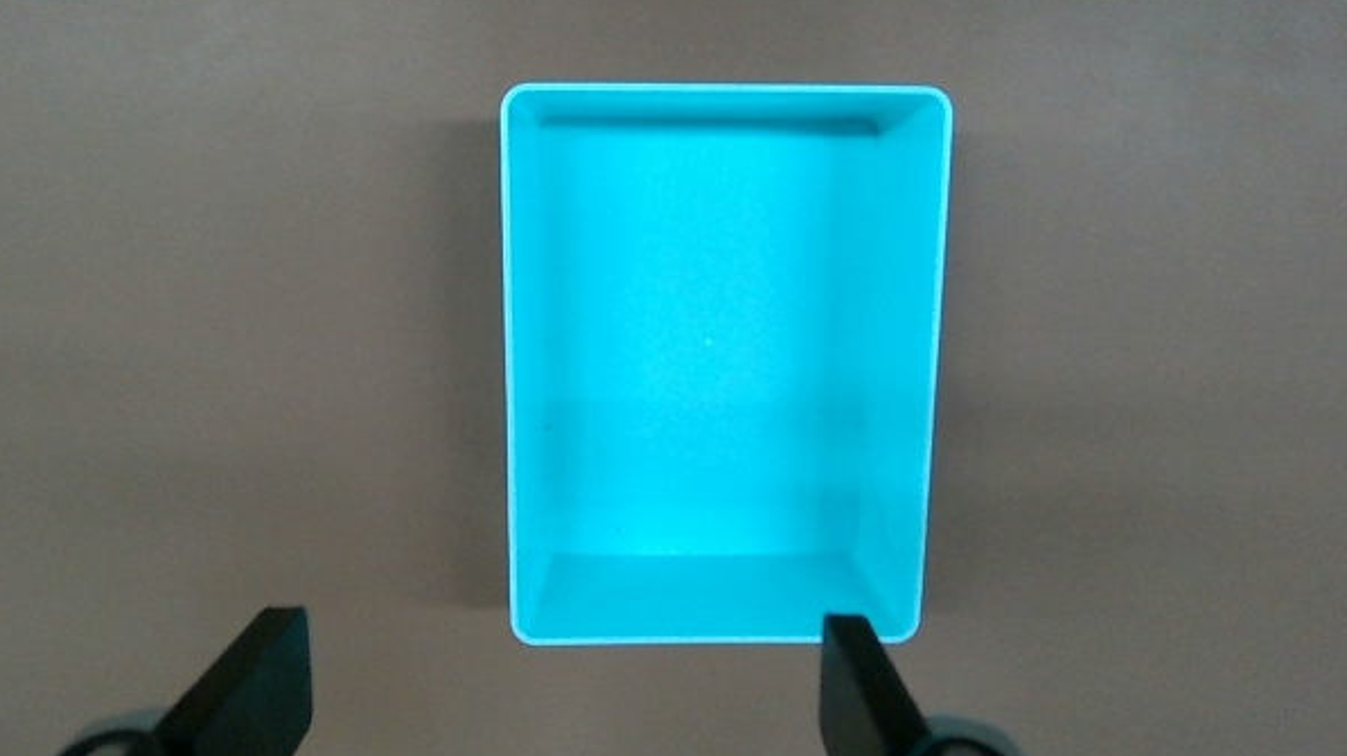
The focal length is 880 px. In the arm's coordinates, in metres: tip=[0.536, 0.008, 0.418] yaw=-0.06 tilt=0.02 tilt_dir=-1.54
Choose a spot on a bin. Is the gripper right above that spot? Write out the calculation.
Bin: at (727, 93)
Where the gripper would land: (606, 319)
Error right in the picture ~ 0.067 m
Error up in the picture ~ 0.133 m
Picture right, in the arm's axes = (cos(yaw), sin(yaw)) = (cos(-0.06), sin(-0.06)) = (0.998, -0.060)
Picture up, in the arm's axes = (-sin(yaw), cos(yaw)) = (0.060, 0.998)
Move = error right * picture right + error up * picture up = 0.067 * (0.998, -0.060) + 0.133 * (0.060, 0.998) = (0.075, 0.129) m
Target = tip + move = (0.536, 0.008) + (0.075, 0.129) = (0.611, 0.137) m
Distance to move = sqrt(0.075**2 + 0.129**2) = 0.149 m
Lined up (within 0.02 m)? 0.149 >= 0.02, so no
